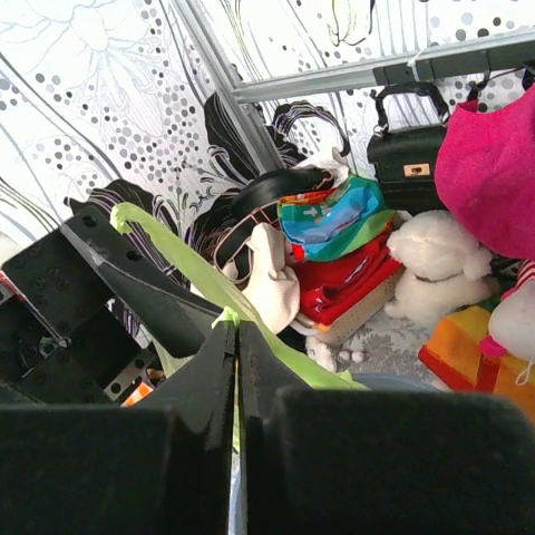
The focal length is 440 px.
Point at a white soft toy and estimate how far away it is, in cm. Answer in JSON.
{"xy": [447, 264], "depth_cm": 65.0}
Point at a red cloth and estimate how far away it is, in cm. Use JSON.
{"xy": [333, 287], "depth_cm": 76.9}
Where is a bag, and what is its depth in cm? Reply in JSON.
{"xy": [402, 155], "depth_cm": 64.9}
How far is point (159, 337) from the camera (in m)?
0.172
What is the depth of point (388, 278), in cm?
75.7
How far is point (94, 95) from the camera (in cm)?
77.6
